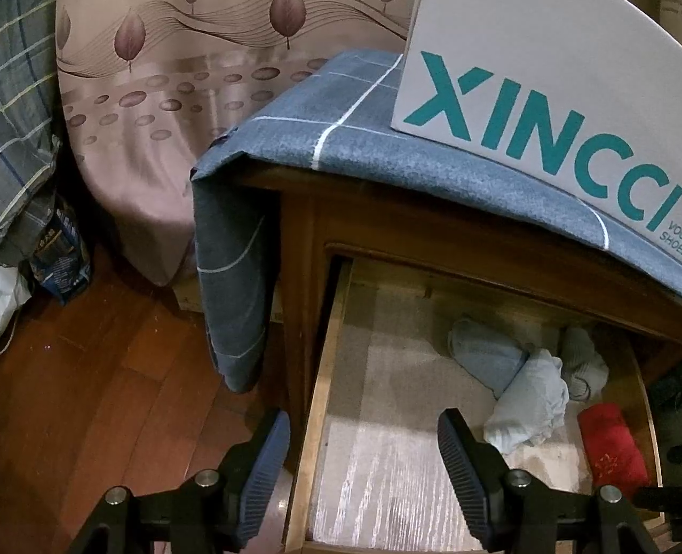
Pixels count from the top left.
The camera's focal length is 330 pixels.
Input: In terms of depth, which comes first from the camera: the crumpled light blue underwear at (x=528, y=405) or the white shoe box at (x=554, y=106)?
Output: the white shoe box
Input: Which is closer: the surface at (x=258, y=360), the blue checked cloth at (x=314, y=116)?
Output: the blue checked cloth at (x=314, y=116)
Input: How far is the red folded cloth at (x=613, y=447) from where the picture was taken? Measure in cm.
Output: ~21.2 centimeters
